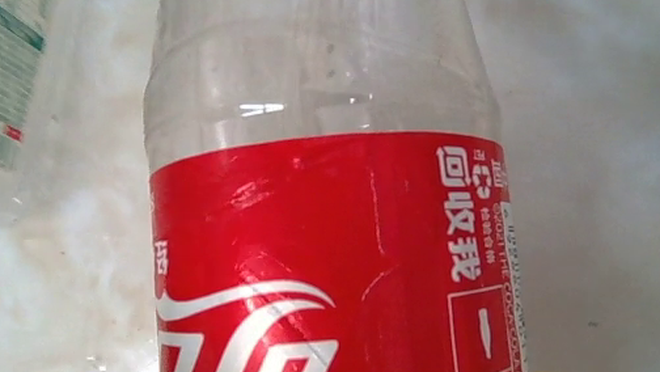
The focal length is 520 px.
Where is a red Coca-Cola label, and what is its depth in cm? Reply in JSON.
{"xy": [342, 341], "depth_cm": 6.3}
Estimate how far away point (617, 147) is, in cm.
14.8
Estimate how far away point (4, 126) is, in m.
0.144
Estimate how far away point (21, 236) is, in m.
0.167
